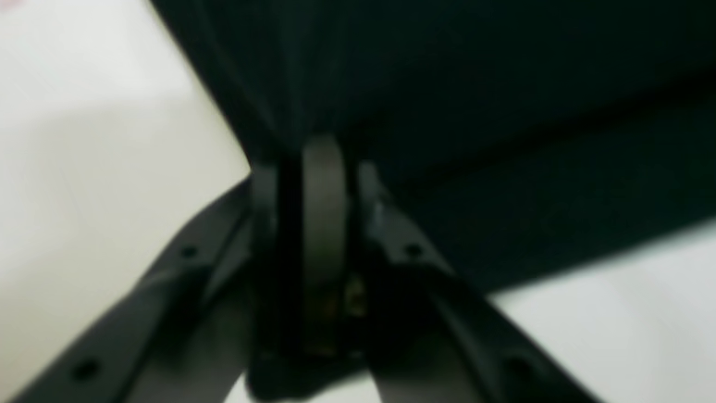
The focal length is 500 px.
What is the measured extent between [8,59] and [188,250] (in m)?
0.261

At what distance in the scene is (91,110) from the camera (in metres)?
0.257

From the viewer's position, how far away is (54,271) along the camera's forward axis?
0.274 meters

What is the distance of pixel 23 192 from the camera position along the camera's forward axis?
273 mm

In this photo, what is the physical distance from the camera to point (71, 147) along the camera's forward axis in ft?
0.862

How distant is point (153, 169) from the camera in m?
0.252

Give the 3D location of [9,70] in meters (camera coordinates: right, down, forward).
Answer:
(-0.198, -0.074, 0.267)

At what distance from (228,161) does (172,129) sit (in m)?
0.036

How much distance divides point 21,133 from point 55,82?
3.8 centimetres

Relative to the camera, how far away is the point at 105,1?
24.9cm

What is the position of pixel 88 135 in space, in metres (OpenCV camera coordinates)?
(-0.146, -0.036, 0.259)

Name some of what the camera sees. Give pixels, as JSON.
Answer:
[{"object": "T-shirt", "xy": [494, 1]}]

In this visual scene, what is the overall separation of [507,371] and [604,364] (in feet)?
0.546

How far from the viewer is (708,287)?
0.193 m

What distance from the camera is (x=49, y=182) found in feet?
0.880
